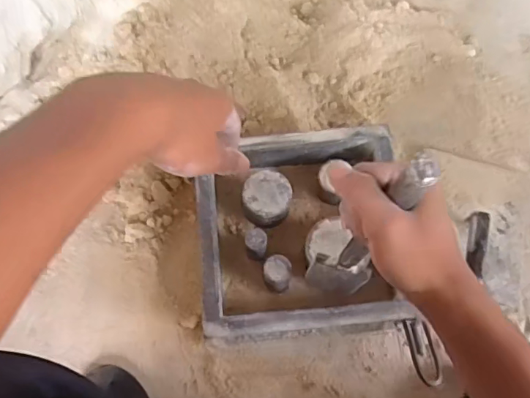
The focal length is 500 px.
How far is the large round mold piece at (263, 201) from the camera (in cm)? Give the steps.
Opposite edges: (267, 168), (267, 227)
Real size ≈ 7.2 cm
Size in the image = 227 − 168 = 59 px
Depth = focal length × real size / size in the image = 500 × 7.2 / 59 = 61.0 cm
